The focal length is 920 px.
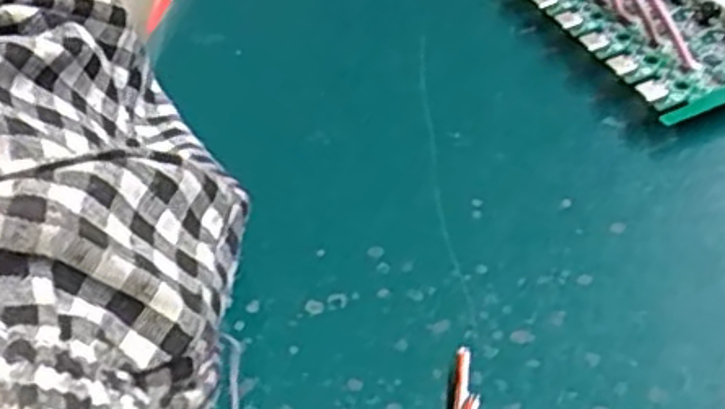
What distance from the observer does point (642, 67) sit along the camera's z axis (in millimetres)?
283

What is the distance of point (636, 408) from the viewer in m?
0.205

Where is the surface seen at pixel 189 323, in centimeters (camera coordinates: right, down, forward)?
(-3.4, 2.4, 18.6)

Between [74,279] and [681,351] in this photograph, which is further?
[681,351]

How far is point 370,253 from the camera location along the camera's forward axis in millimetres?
254

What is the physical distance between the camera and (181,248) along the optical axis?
20.2 cm

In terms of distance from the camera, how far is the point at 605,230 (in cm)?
24.6

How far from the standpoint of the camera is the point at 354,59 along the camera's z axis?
12.94 inches

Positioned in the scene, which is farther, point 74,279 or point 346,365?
point 346,365

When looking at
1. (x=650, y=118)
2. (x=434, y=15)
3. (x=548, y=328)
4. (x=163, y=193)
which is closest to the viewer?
(x=163, y=193)

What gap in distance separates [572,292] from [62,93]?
0.137m

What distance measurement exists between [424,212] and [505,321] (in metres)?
0.047

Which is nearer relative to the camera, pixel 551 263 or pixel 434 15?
pixel 551 263

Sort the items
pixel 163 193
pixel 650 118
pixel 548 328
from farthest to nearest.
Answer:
pixel 650 118 → pixel 548 328 → pixel 163 193

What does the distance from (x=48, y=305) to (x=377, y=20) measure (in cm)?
20.5

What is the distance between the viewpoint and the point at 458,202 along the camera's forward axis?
263mm

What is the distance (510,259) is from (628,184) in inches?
1.78

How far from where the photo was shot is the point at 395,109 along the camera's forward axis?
30.2 cm

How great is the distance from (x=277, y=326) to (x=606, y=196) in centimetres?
9.8

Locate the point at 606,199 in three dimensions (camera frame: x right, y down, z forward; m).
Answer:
(0.069, -0.001, 0.255)

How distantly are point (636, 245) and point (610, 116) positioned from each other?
53 mm

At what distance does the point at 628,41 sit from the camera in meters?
0.293

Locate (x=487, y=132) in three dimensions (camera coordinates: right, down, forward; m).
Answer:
(0.039, -0.022, 0.285)
